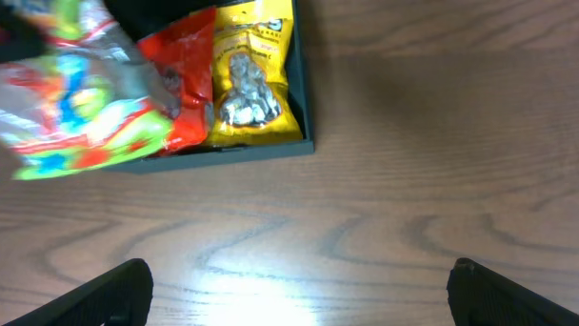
Q: Which direction, right or left, would a robot push the yellow snack packet at pixel 256,122 to get it to the box at pixel 144,18?
A: Left
Q: If someone slid the yellow snack packet at pixel 256,122 over to the box at pixel 144,18, would it travel up or down in the frame?
A: Up
